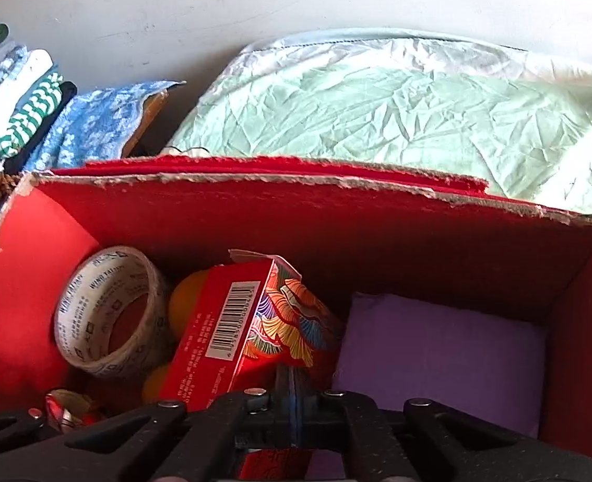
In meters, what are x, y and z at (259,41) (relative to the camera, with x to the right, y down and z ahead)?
(-0.047, -0.267, 0.469)

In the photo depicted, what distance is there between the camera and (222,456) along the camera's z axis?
65 millimetres

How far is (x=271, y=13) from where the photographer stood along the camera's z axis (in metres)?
0.440

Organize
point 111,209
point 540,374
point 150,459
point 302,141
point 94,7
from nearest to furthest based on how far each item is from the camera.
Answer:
1. point 150,459
2. point 540,374
3. point 111,209
4. point 302,141
5. point 94,7

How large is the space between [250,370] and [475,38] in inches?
16.85

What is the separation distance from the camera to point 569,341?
12.2 centimetres

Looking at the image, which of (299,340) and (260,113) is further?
(260,113)

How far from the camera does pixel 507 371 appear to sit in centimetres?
14.2

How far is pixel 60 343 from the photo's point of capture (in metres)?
0.201

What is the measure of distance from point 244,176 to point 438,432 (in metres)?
0.111

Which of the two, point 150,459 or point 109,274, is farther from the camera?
point 109,274

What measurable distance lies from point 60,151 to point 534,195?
554 mm

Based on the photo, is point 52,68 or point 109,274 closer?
point 109,274

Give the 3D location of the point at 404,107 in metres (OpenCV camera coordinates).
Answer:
(0.102, -0.127, 0.342)

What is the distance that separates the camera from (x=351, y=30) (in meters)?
0.418

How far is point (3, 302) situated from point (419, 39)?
1.513ft

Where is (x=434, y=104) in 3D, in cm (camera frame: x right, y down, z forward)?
(13.1, -13.1, 33.8)

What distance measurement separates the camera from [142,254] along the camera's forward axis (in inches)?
8.83

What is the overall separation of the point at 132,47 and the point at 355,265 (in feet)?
1.914

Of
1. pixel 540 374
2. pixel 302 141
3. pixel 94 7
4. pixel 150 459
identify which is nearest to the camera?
pixel 150 459

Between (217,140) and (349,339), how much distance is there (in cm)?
26.9

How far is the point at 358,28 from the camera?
0.418 m

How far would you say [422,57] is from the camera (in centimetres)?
37.8
